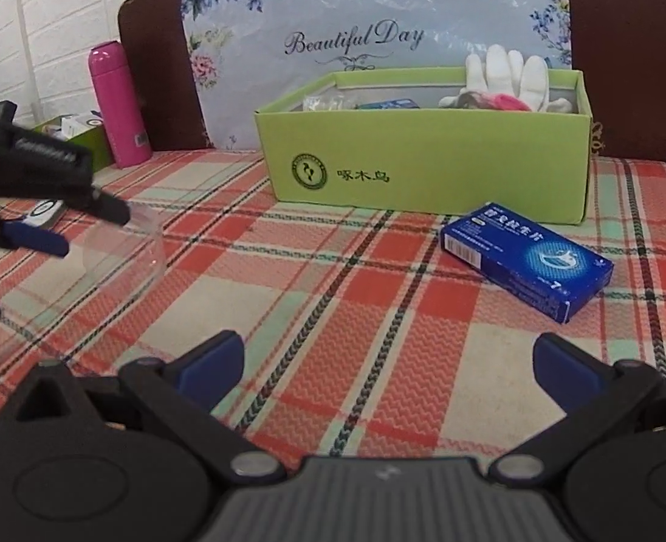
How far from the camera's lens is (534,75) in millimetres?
365

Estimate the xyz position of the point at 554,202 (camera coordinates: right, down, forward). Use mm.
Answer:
(163, -48, 303)

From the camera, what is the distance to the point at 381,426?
206 millimetres

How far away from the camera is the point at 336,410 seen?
21.8 centimetres

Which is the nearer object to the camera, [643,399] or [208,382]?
[643,399]

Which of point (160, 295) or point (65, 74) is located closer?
point (160, 295)

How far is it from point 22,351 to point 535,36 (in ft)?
1.783

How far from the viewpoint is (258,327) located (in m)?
0.280

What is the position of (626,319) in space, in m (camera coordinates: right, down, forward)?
(0.171, 0.033, 0.226)

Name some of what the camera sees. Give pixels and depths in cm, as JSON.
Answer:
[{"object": "blue medicine box", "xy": [525, 260], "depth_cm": 26.3}, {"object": "light green box", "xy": [428, 153], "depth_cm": 32.7}]

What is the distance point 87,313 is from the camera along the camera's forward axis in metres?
0.322

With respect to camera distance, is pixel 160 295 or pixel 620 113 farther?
pixel 620 113

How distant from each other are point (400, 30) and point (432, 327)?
33.9 centimetres

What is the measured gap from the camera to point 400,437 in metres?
0.199

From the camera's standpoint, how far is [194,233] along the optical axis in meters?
0.401

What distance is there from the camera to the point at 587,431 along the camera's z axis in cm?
6.2

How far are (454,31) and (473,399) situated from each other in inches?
14.69

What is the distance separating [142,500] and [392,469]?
0.034m
